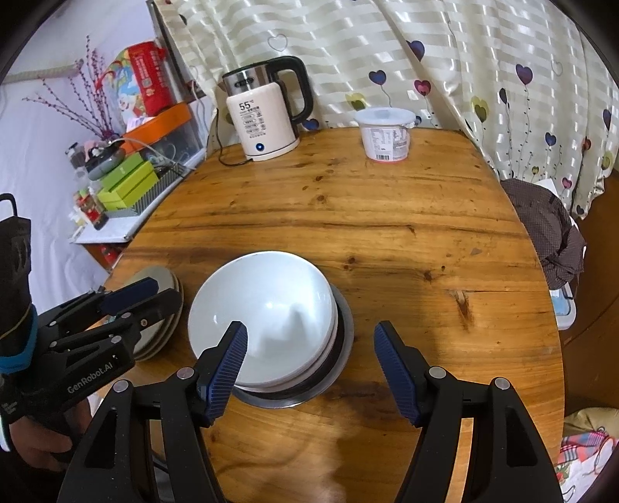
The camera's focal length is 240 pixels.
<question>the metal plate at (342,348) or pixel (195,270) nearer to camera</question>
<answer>the metal plate at (342,348)</answer>
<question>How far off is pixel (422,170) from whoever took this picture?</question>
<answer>approximately 0.370 meters</answer>
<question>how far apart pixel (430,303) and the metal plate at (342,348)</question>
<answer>approximately 0.110 meters</answer>
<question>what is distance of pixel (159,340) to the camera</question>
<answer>approximately 0.235 meters</answer>
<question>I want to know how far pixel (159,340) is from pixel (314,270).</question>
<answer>approximately 0.211 meters</answer>
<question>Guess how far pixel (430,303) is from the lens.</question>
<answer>approximately 0.216 meters</answer>
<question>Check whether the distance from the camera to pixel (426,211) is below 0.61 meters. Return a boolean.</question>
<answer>true</answer>
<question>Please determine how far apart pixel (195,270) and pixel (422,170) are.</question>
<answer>approximately 0.415 meters</answer>
